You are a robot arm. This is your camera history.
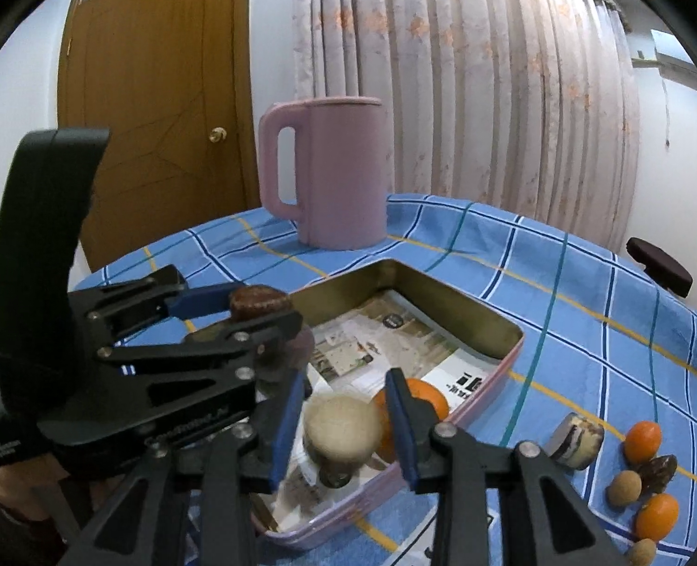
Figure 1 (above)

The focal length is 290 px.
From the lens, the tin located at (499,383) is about 16.0 centimeters away.
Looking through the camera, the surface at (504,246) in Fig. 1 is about 34.5 centimeters away.
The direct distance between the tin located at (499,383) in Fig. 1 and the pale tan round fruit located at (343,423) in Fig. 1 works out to 12.1 centimeters.
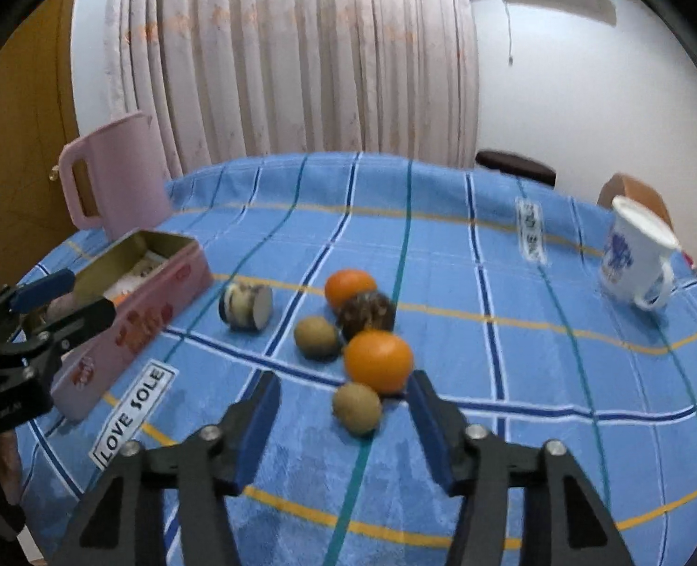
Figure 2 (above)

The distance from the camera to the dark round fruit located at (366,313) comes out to 17.3 centimeters.
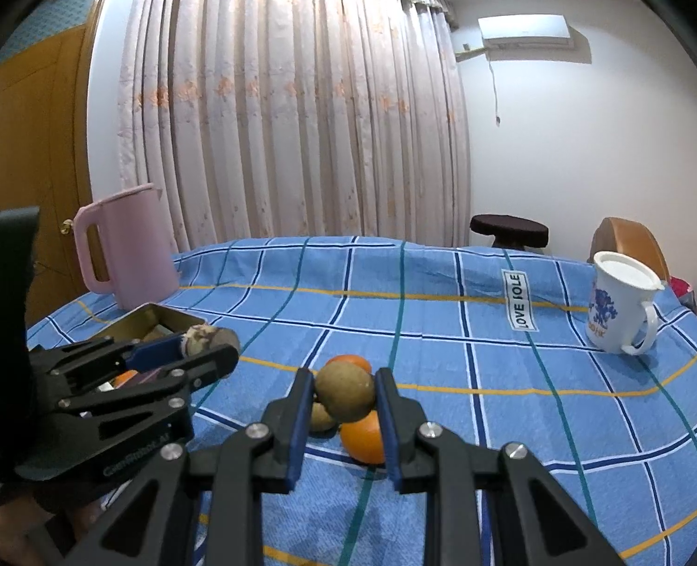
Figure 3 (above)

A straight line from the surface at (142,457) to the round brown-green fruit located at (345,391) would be 8.4 centimeters long.
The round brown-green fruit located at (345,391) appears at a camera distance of 10.6 centimeters.
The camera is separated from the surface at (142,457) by 6.7 centimeters.
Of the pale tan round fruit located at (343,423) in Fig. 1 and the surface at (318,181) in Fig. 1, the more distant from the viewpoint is the surface at (318,181) in Fig. 1.
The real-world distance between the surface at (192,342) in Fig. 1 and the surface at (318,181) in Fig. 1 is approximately 31.0 centimeters.
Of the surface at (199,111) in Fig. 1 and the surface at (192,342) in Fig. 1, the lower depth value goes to the surface at (192,342) in Fig. 1.
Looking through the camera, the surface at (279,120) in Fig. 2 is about 112.7 centimeters away.
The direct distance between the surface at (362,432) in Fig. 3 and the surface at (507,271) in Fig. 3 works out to 29.4 centimeters.
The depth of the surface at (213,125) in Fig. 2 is 93.0 centimeters.
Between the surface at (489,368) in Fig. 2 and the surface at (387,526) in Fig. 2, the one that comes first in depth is the surface at (387,526) in Fig. 2.
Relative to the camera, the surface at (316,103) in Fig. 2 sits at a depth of 116.5 centimeters.
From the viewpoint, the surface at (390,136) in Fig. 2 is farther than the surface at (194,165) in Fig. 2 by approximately 62.1 centimeters.
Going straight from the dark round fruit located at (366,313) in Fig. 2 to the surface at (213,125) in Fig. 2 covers 114.4 centimeters.
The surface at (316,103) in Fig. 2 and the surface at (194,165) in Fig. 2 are 63.7 centimeters apart.
